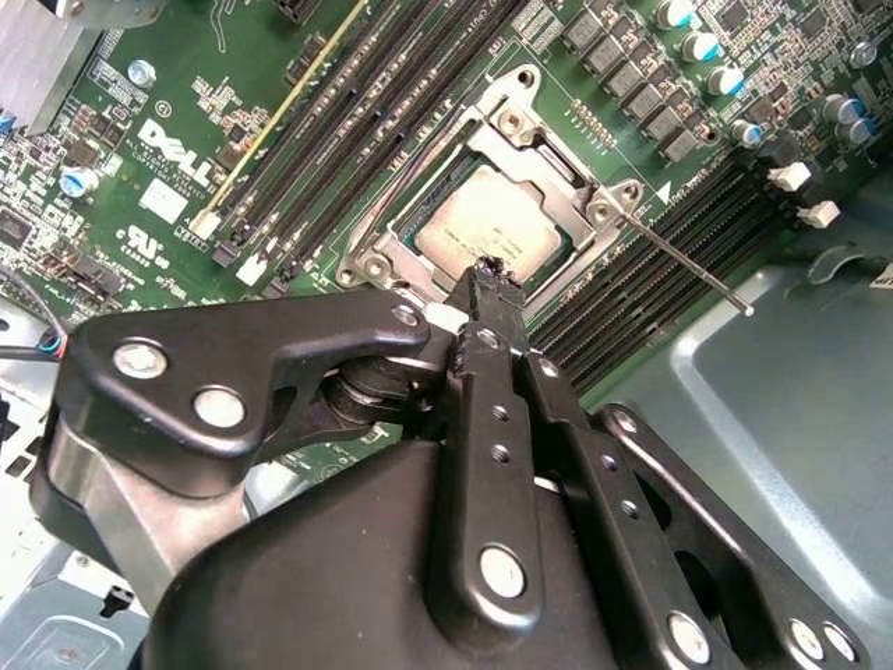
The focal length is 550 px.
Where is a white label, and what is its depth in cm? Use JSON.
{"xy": [162, 201], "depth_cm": 19.5}
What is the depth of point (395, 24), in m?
0.170
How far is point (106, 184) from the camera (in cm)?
19.1
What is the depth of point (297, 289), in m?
0.214
